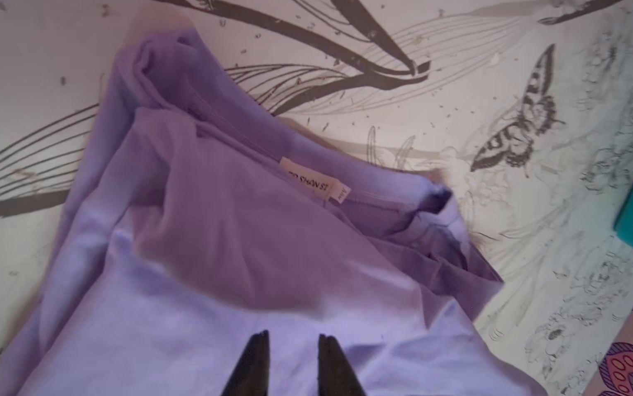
Tell me if point 69,183 is nearer to the camera than 200 mm. True or false? Answer: true
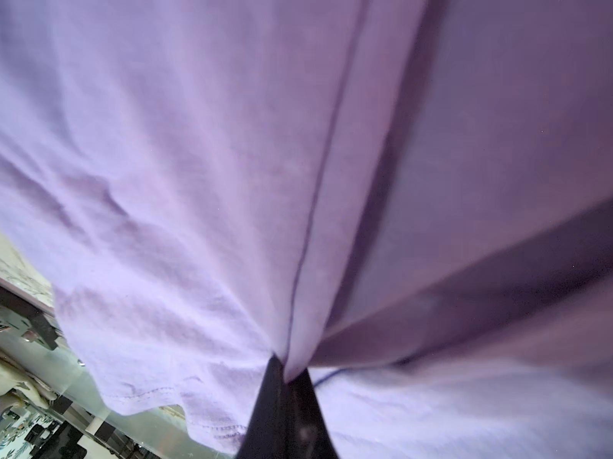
Tell me if point 90,348 is nearer to the camera than 90 mm. True or false? Answer: false
